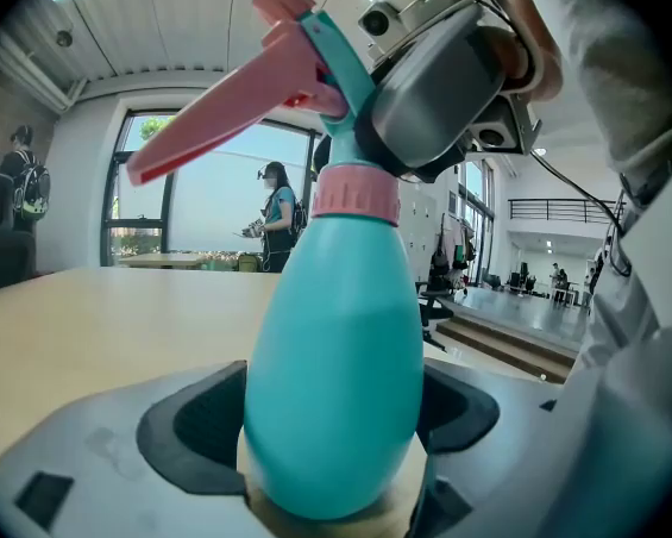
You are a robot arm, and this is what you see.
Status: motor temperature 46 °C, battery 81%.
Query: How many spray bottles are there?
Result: Just one.
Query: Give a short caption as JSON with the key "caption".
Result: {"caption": "A teal spray bottle with a pink trigger between gripper jaws in a bright room"}
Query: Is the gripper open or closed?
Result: It is closed around the bottle.
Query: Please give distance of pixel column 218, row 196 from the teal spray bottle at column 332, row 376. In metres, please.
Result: About 2.43m
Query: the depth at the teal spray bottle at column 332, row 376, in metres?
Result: About 0.06m
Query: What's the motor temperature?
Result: The motor temperature is 46 °C.
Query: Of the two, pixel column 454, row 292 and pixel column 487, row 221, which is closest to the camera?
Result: Pixel column 454, row 292
